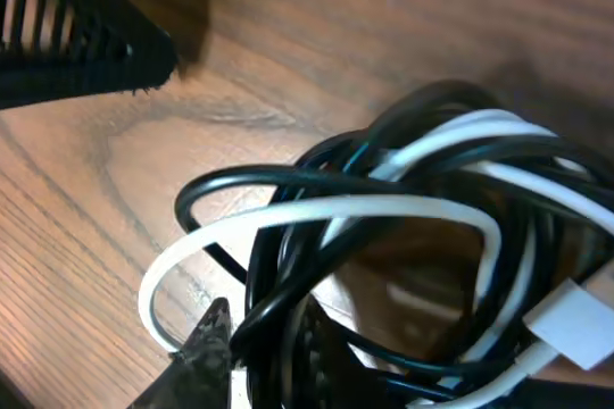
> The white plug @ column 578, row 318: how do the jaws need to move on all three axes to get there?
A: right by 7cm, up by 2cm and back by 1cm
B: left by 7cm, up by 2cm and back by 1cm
A: right by 7cm, up by 2cm and back by 1cm
